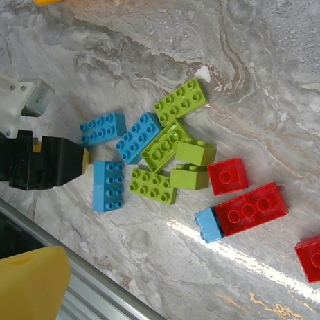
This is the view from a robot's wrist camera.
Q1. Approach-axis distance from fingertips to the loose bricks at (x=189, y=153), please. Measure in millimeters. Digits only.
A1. 184

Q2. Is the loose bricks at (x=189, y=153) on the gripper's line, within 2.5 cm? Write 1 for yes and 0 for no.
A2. 0

